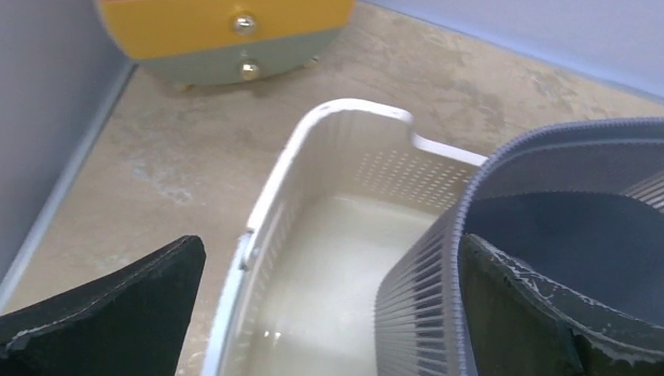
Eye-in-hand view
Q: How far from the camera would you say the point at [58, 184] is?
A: Around 0.524m
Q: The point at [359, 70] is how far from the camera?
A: Around 0.580m
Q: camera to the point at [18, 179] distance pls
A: Around 0.484m
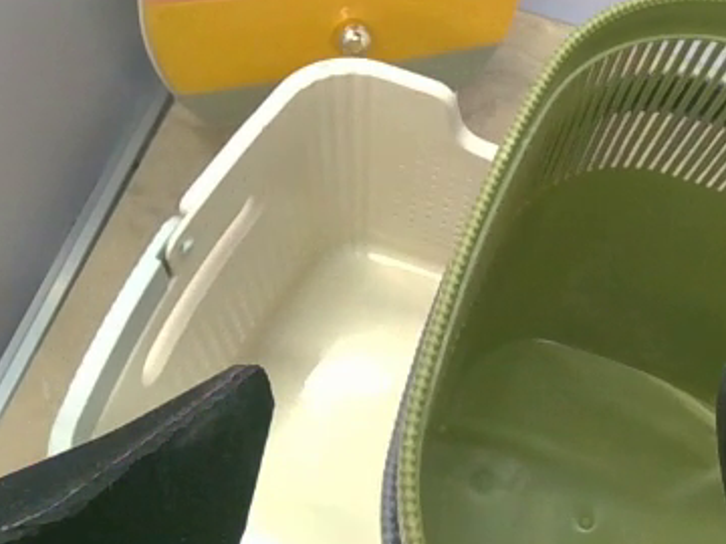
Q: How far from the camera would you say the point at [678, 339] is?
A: Around 0.481m
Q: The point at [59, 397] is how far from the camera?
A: Around 0.585m
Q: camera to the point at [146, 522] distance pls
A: Around 0.106m
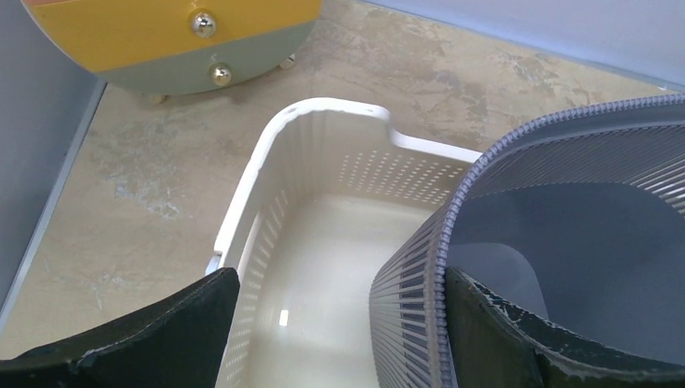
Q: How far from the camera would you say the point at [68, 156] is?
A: Around 0.462m
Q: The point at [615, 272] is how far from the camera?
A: Around 0.333m
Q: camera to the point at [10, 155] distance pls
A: Around 0.414m
